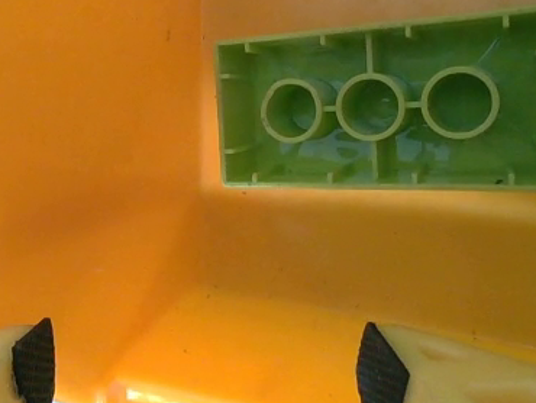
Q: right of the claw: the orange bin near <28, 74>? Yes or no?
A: No
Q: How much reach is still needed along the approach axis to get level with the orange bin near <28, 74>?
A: 2.3 centimeters
